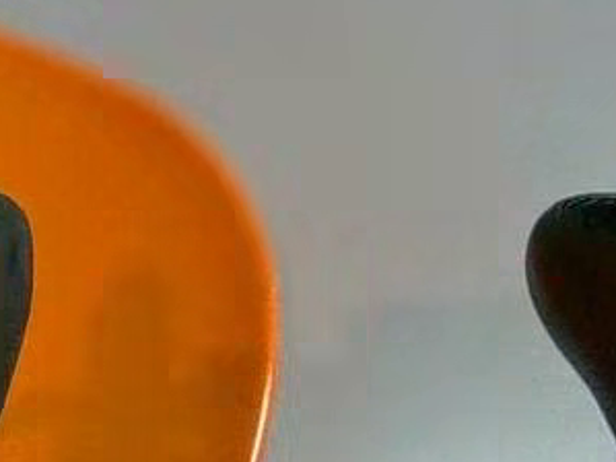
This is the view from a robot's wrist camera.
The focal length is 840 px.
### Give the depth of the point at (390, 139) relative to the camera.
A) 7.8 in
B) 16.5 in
A

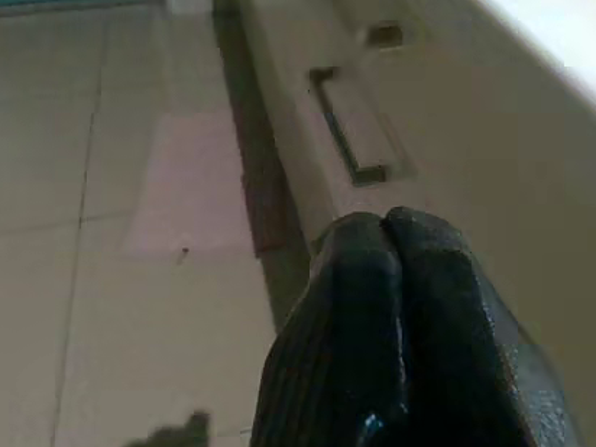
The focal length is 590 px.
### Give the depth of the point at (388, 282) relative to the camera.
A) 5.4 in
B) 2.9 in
B

